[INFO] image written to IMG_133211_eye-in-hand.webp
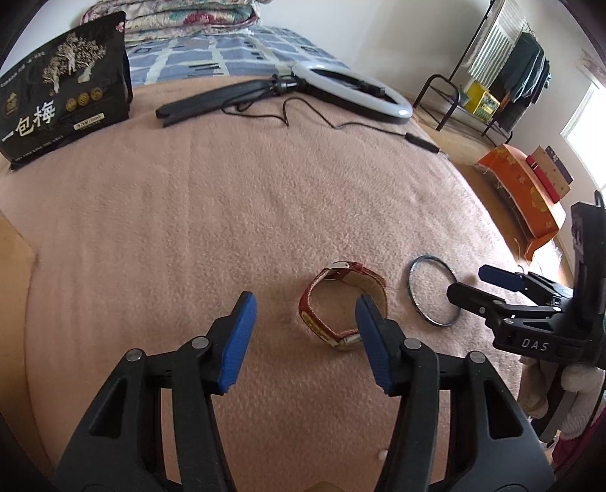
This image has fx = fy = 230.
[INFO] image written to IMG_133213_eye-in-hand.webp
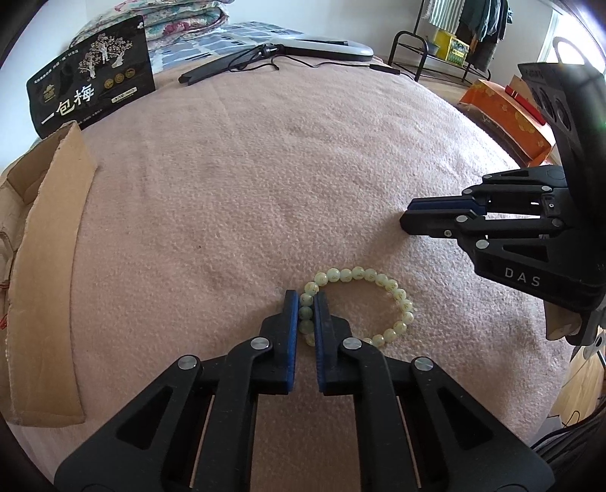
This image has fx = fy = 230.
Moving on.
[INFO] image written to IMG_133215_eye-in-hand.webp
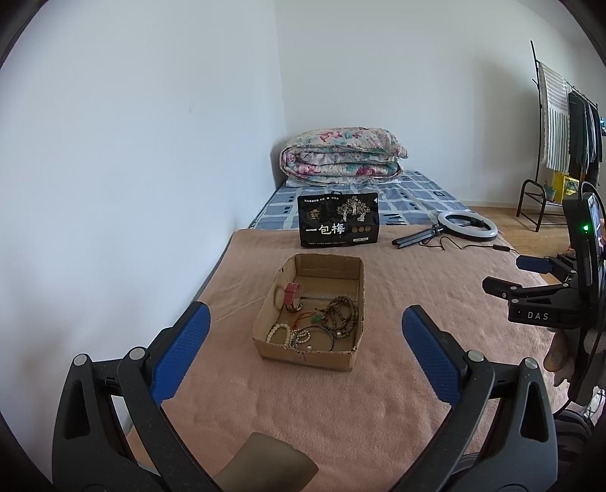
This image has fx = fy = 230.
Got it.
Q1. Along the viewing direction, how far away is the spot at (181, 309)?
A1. approximately 46.4 centimeters

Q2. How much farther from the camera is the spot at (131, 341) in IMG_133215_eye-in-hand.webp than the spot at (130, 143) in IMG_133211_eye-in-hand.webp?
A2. 11.5 centimeters

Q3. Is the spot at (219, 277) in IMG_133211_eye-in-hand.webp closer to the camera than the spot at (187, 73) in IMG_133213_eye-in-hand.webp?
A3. yes

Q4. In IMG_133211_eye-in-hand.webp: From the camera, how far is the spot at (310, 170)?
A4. approximately 21.8 centimeters

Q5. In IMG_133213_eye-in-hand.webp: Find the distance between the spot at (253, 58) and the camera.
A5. approximately 32.6 centimeters

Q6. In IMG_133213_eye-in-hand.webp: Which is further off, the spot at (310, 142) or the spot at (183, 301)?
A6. the spot at (310, 142)

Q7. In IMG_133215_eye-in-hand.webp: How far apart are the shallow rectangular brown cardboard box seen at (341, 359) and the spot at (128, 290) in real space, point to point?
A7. approximately 37.0 centimeters

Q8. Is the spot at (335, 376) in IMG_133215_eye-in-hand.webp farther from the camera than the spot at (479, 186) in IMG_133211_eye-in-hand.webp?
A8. no

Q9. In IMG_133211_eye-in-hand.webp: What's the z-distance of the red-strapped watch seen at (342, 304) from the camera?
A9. approximately 15.3 centimeters

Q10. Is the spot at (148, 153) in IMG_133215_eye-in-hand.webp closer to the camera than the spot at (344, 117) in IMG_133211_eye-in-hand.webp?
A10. no

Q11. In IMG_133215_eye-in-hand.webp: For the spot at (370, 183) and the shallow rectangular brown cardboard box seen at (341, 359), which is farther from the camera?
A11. the spot at (370, 183)

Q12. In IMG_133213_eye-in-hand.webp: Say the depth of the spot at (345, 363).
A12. approximately 7.1 centimeters

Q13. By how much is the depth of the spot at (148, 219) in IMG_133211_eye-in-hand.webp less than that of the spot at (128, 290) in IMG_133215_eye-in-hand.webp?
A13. 16.8 centimeters

